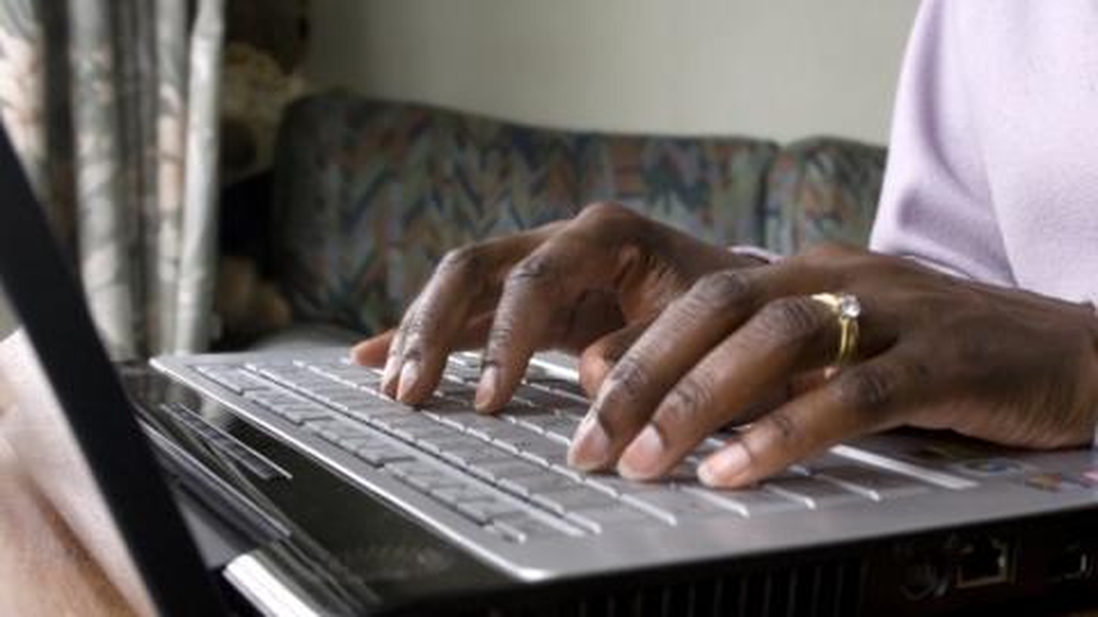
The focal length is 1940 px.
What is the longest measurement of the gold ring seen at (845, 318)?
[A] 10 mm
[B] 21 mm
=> B
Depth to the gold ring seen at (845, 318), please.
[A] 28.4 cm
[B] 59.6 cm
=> B
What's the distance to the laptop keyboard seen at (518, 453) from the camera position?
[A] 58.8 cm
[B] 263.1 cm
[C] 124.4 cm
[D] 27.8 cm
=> A
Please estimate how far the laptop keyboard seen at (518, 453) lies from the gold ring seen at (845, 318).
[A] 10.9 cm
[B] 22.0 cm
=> A
